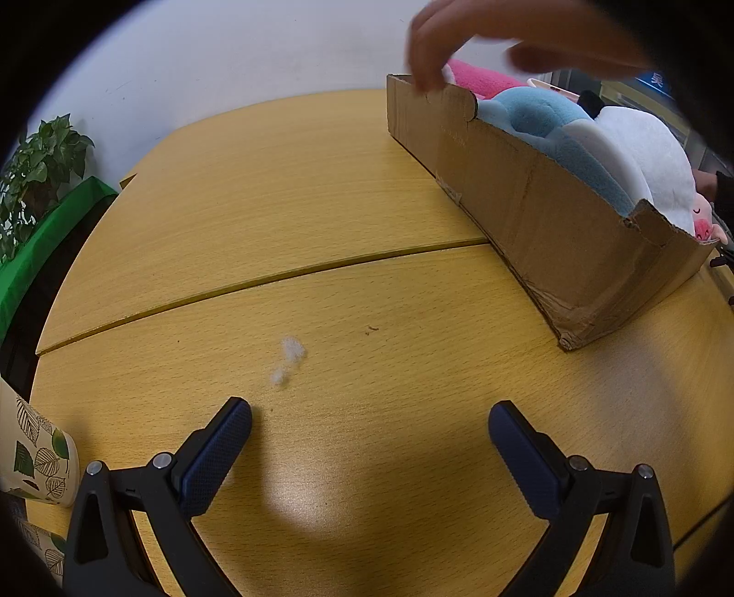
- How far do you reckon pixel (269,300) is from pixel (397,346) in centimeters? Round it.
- about 7 cm
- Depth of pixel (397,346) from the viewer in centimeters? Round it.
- about 13 cm
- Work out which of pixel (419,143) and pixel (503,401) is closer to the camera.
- pixel (503,401)
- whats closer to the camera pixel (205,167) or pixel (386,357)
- pixel (386,357)
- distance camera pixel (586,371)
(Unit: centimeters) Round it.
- about 12 cm
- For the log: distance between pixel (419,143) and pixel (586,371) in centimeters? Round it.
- about 24 cm
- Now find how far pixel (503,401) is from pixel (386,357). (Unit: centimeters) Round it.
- about 6 cm
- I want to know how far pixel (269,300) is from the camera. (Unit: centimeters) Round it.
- about 15 cm
